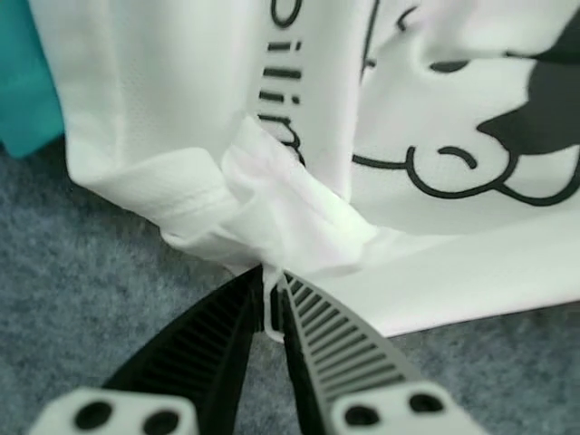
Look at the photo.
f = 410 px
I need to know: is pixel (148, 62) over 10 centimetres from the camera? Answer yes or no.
Yes
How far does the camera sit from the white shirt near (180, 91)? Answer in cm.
14.6
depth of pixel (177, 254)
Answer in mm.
152
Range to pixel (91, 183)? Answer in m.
0.144
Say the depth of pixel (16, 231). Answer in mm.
149
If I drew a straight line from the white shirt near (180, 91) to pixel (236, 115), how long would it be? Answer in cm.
2.1
